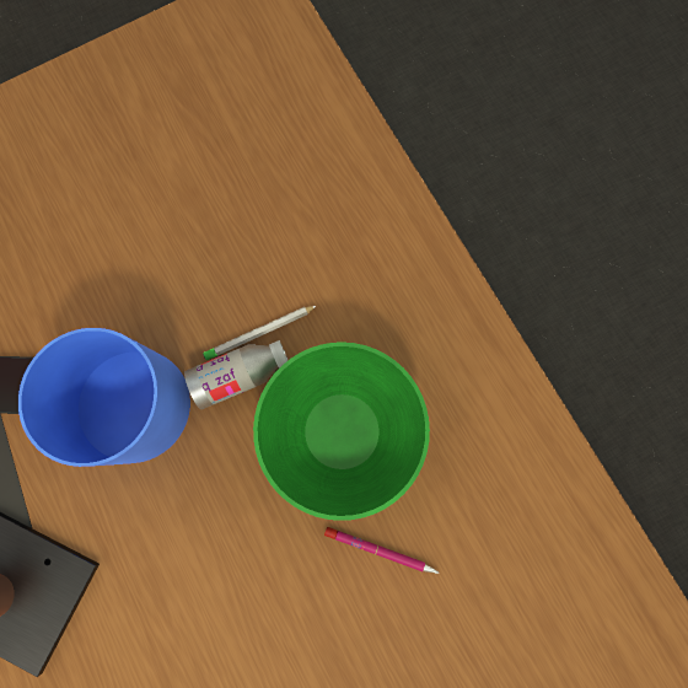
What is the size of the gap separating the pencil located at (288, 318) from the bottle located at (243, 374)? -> ~1.2cm
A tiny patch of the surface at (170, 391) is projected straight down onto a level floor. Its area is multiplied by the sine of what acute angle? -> ~0°
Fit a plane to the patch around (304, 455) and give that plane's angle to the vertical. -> ~34°
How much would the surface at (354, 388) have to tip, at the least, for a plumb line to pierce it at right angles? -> ~56°
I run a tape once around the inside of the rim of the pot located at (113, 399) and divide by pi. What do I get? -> ~13.0cm
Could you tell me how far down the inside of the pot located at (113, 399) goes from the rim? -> ~12.0cm
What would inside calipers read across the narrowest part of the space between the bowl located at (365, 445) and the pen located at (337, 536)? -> ~4.9cm
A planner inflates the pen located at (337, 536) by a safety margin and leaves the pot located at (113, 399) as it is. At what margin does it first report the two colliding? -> ~20.3cm
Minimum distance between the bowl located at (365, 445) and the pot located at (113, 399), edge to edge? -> ~9.2cm
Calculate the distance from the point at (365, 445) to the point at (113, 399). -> ~30.5cm
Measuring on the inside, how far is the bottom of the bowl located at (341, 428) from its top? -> ~8.2cm
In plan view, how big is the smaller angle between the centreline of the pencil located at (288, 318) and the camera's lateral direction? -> ~25°
